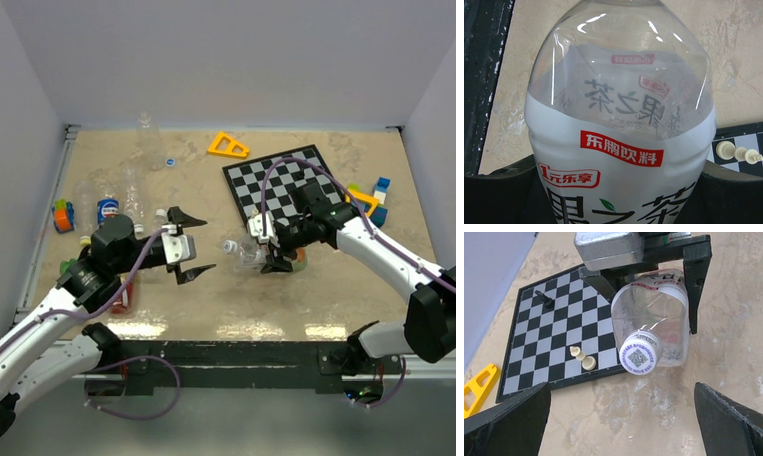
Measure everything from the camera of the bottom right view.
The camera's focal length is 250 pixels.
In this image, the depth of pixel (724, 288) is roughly 17.3 inches.
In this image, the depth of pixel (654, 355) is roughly 7.0 inches.
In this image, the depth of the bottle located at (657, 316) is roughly 8.3 inches.
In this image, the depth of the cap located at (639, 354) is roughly 7.1 inches.
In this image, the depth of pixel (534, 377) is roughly 19.6 inches.
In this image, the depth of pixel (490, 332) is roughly 26.6 inches.
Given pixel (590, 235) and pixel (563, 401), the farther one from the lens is pixel (563, 401).
